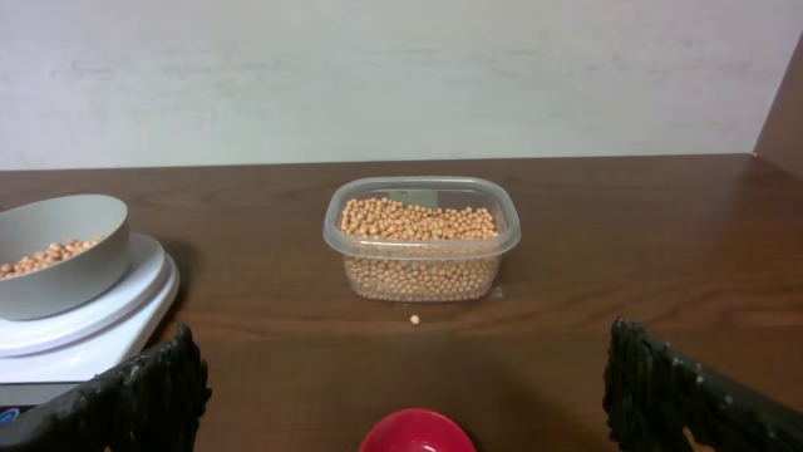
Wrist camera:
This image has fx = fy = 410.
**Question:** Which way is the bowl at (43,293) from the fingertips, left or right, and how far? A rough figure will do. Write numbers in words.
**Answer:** twenty-four centimetres left

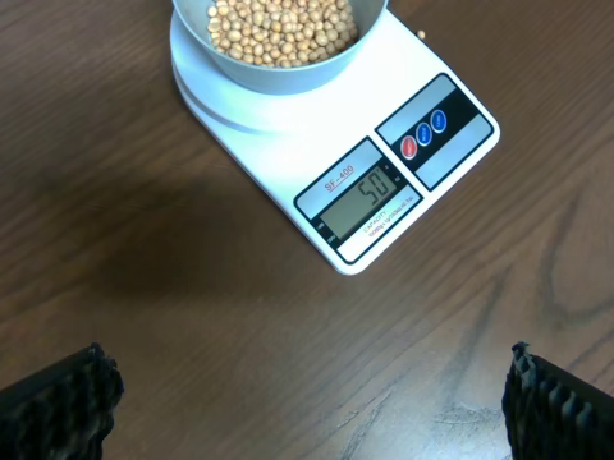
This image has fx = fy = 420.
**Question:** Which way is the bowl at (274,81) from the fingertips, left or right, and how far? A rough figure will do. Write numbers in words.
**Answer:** two centimetres left

